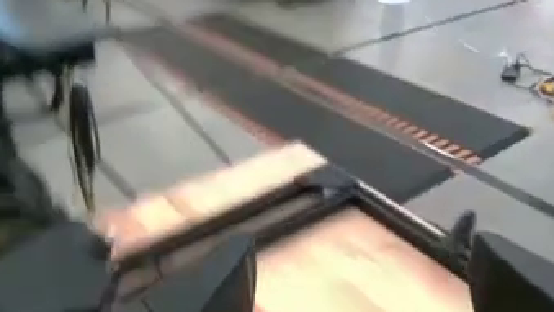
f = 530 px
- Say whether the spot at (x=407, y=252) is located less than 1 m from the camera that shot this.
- yes
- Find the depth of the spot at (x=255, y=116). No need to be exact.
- roughly 2.8 m
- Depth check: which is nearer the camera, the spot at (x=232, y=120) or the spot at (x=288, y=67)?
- the spot at (x=232, y=120)
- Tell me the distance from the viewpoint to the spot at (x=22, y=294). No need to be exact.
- roughly 0.2 m
